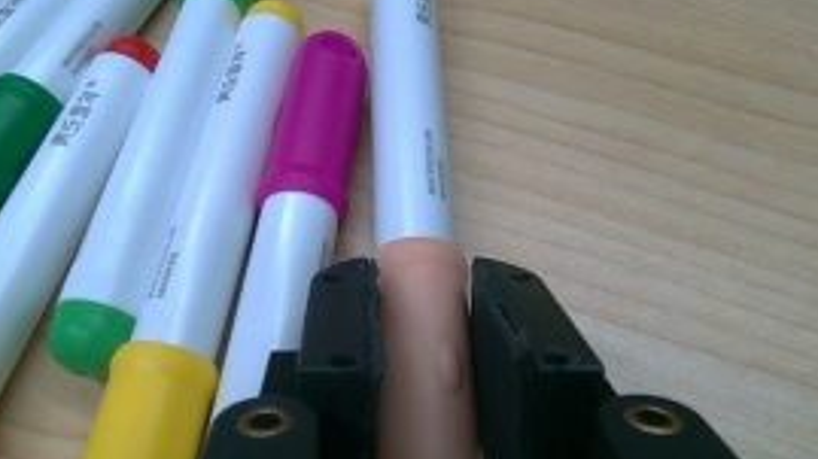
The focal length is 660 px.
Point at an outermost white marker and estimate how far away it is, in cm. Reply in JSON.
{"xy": [409, 117], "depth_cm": 11.6}
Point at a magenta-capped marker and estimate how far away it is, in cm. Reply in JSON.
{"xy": [311, 132], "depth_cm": 13.3}
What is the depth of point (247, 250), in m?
0.128
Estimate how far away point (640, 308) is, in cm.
12.5
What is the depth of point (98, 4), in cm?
15.0
